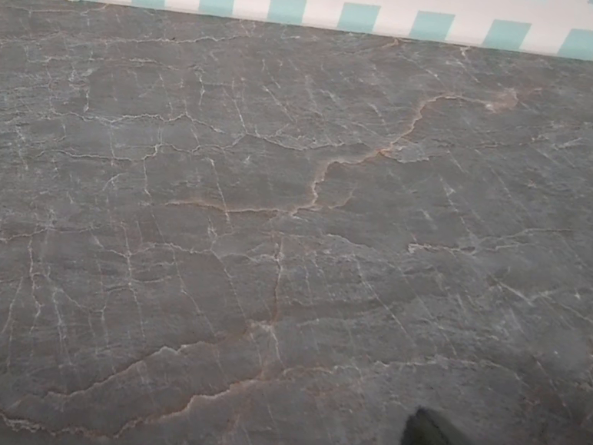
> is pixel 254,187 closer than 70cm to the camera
Yes.
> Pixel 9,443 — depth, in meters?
0.179m.
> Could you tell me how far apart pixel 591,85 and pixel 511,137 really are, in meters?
0.101m.
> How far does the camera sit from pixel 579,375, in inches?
10.6in.
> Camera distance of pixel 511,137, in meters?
0.370m.
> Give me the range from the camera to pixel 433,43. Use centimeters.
42.5cm.
